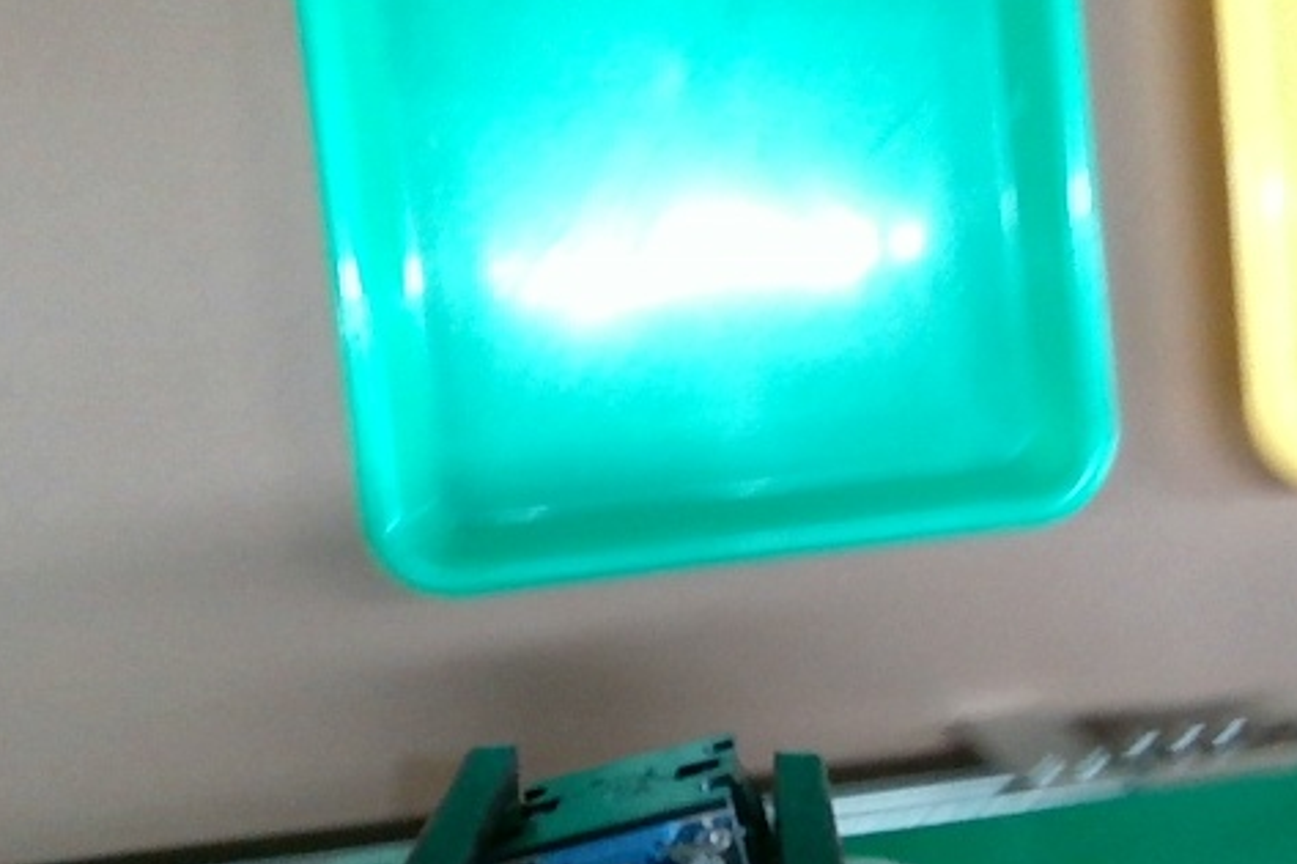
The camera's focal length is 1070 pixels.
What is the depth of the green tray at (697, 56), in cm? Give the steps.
Physical span ~ 25.2 cm
Edges: (323, 184), (1086, 118)
Span in pixels = sqrt((1086 - 323)**2 + (184 - 118)**2) = 766 px
Distance from the camera = focal length * physical span / span in pixels = 1070 * 25.2 / 766 = 35.2 cm
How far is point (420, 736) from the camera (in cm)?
37.4
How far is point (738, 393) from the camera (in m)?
0.37
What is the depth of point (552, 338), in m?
0.37
